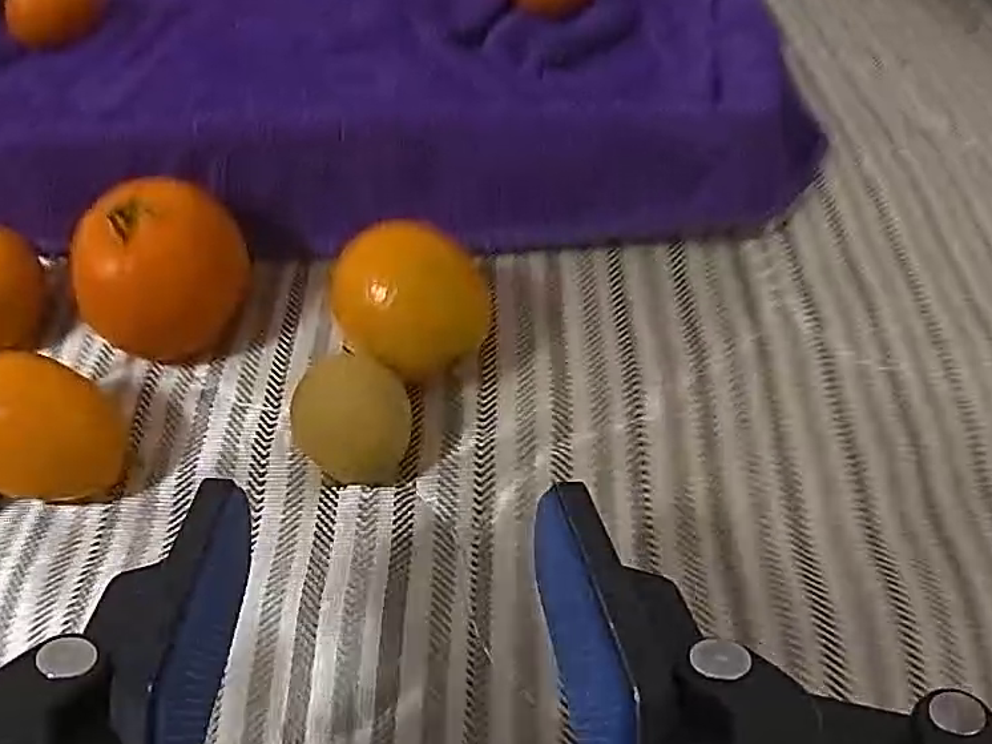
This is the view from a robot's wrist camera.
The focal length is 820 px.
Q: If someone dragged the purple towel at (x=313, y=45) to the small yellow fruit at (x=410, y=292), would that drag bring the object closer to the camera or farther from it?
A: Closer.
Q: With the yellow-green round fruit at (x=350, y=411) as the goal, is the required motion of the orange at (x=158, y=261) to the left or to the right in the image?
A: Right.
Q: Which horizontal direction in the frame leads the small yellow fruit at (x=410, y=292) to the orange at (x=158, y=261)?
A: Left.
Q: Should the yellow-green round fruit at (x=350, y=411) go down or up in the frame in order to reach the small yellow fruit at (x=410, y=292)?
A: Up.
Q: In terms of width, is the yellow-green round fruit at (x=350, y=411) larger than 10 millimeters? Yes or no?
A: Yes.
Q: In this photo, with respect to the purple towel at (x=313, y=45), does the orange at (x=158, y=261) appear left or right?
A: Left.
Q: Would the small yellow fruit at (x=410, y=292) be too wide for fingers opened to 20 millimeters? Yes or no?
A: Yes.
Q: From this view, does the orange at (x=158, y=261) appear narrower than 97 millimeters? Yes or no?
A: Yes.
